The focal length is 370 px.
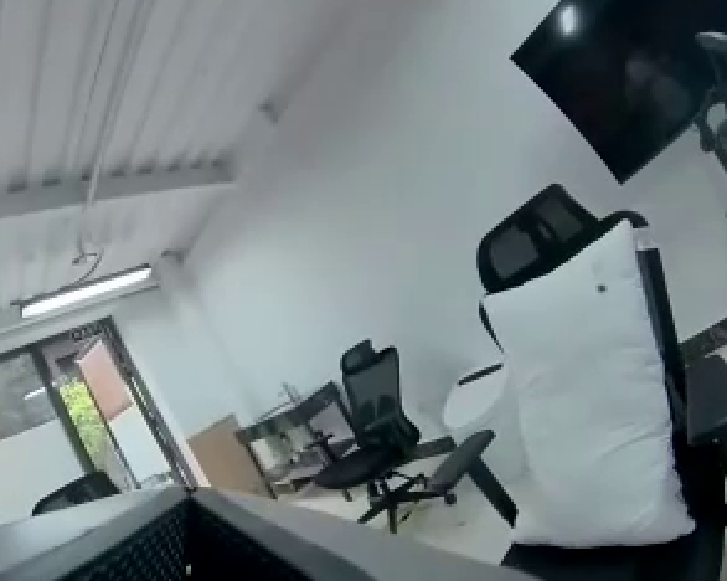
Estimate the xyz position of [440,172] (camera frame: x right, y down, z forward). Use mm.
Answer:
(469, -678, 2305)

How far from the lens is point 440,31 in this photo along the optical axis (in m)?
2.048

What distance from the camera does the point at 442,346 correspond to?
2.560m

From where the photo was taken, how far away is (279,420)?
290.8 cm

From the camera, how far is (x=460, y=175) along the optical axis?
2.258 metres

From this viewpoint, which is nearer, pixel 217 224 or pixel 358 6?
pixel 358 6

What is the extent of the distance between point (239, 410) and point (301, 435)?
87.1cm

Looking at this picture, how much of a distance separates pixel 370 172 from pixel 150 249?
2283mm

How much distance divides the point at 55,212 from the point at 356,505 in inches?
114.06

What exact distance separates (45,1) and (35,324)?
117.83 inches

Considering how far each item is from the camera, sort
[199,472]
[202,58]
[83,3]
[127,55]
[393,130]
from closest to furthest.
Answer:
[83,3] < [127,55] < [202,58] < [393,130] < [199,472]

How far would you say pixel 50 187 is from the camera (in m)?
1.733

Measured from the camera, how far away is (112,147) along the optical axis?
1938 millimetres

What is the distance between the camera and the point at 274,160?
2.837m

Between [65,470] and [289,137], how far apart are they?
350.5 centimetres

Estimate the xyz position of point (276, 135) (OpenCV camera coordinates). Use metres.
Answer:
(-0.594, -1.195, 2.756)

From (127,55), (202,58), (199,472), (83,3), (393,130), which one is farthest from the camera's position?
(199,472)

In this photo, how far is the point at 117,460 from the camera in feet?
9.377

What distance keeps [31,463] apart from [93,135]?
290.6 cm

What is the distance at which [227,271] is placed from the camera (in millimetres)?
3410

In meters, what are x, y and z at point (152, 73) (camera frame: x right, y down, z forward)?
(-1.066, -1.273, 1.729)

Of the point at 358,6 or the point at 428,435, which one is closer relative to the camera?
the point at 358,6

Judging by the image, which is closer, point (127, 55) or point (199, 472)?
point (127, 55)
